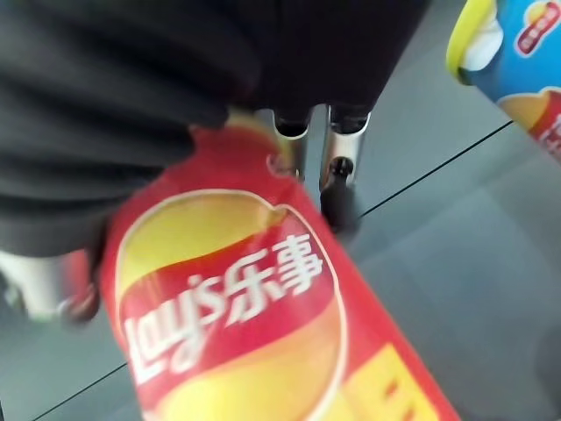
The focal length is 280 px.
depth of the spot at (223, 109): 6cm
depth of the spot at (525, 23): 10cm
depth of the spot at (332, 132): 12cm
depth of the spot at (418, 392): 6cm
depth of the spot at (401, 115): 29cm
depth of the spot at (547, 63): 10cm
